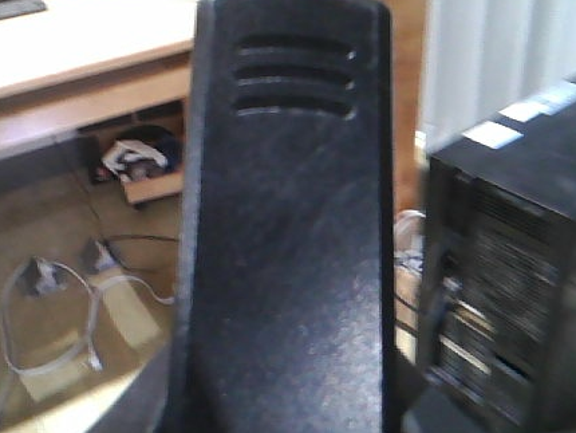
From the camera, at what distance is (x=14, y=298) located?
1.734 metres

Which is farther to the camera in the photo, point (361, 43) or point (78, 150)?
point (78, 150)

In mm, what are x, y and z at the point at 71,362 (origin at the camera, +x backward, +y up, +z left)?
(-1537, -341, 505)

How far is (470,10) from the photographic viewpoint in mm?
1904

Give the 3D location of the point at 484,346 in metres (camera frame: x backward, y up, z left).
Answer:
(-1.166, -0.227, -0.342)

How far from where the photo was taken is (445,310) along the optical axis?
1.206 m

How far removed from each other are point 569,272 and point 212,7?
950 mm

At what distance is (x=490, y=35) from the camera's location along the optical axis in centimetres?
187.8

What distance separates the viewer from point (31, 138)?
1092 mm

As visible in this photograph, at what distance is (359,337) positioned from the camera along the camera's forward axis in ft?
0.320

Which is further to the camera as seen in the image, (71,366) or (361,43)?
(71,366)

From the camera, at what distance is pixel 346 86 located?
11.5 cm

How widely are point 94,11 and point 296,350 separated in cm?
132.1

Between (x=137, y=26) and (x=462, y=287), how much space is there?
0.748m

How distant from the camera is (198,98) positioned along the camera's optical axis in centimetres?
11.3

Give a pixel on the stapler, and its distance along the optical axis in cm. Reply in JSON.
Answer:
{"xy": [285, 192], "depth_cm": 10.6}

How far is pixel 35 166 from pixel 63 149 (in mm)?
115

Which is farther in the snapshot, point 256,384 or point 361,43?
point 361,43
